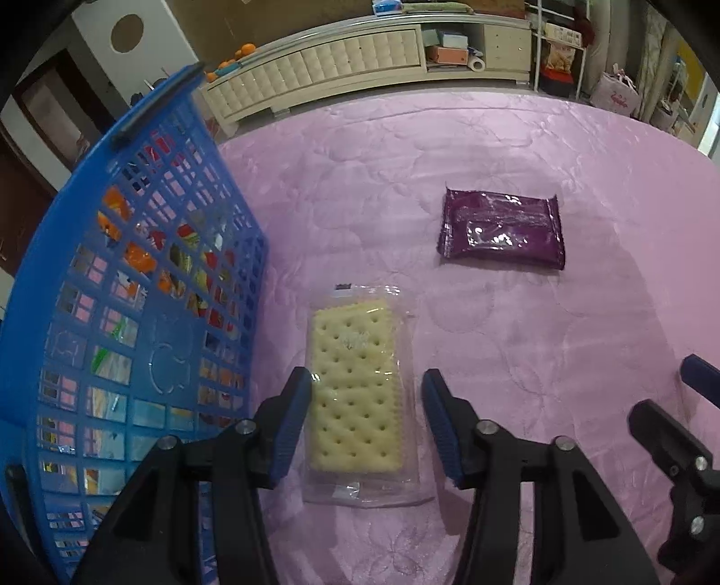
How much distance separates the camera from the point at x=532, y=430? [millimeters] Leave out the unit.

93

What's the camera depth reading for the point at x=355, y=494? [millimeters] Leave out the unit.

97

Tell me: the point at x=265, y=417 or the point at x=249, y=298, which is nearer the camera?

point at x=265, y=417

